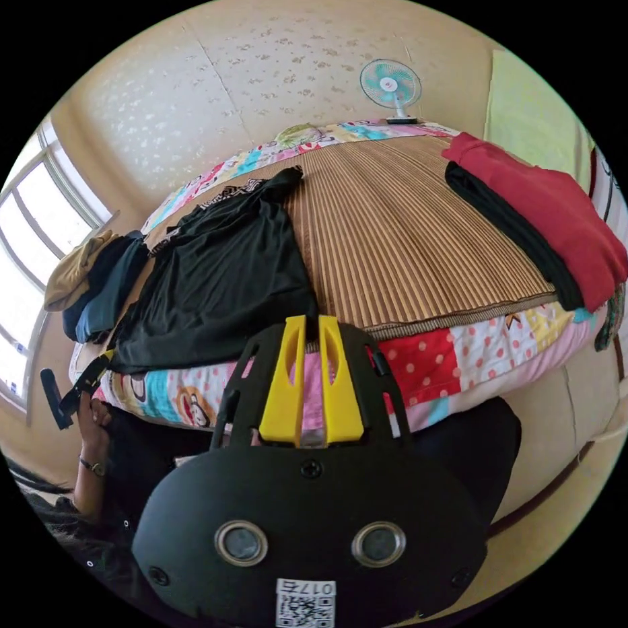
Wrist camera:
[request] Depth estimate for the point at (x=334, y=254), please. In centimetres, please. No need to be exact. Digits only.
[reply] 30
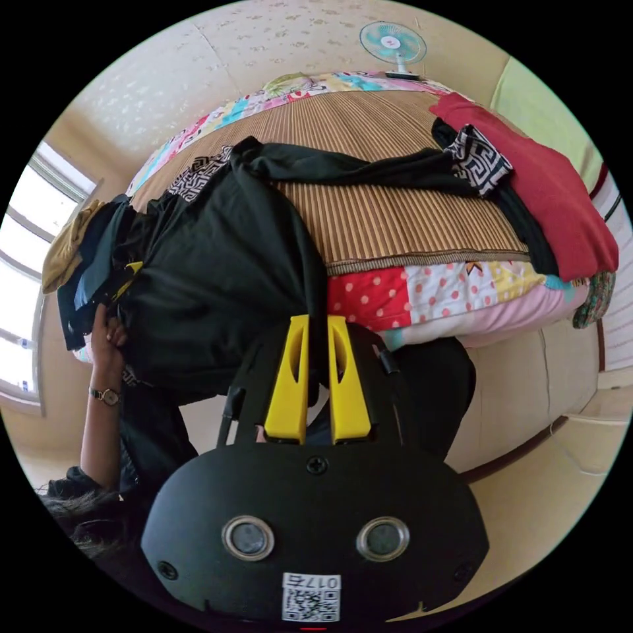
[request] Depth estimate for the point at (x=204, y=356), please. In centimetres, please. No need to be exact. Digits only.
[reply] 27
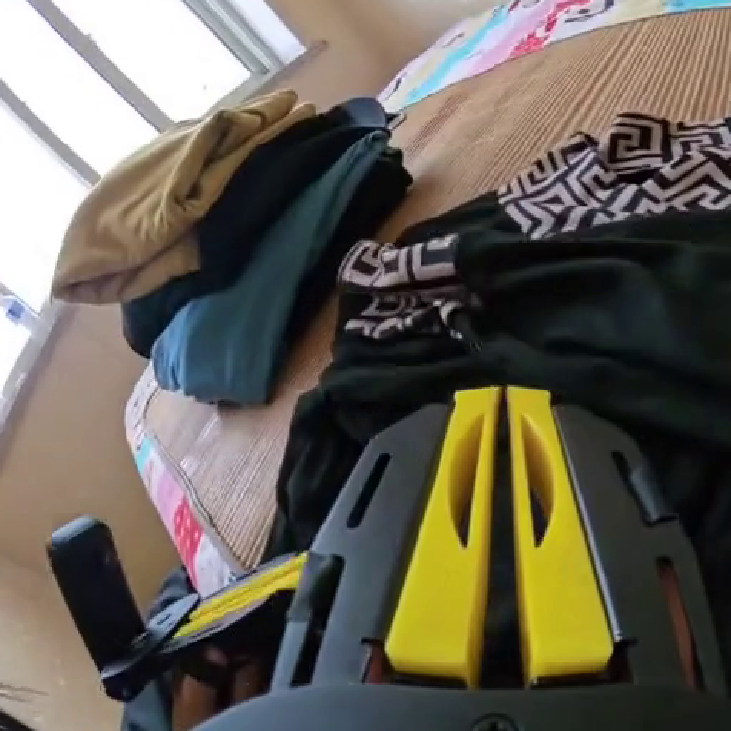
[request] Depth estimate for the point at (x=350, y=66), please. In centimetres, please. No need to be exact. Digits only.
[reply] 192
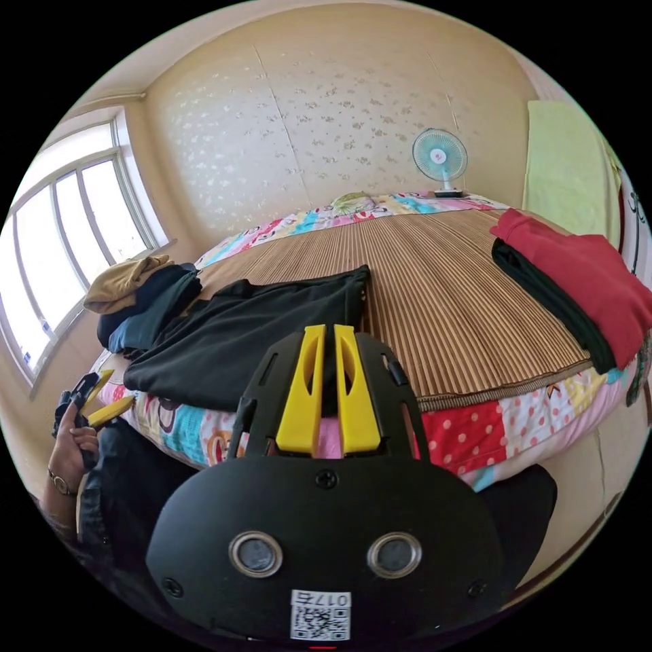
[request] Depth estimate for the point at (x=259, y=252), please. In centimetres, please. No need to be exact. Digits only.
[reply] 94
